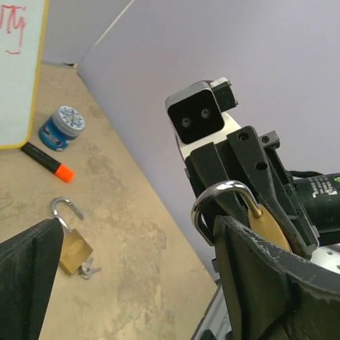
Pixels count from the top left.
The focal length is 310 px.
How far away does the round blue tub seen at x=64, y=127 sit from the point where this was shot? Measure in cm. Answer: 55.8 cm
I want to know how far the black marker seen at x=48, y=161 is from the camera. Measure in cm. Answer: 54.7 cm
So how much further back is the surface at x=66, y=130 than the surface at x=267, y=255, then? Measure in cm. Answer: 46.7 cm
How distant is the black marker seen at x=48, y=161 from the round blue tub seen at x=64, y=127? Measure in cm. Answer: 7.0 cm
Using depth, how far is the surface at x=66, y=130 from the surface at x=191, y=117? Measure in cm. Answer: 36.8 cm
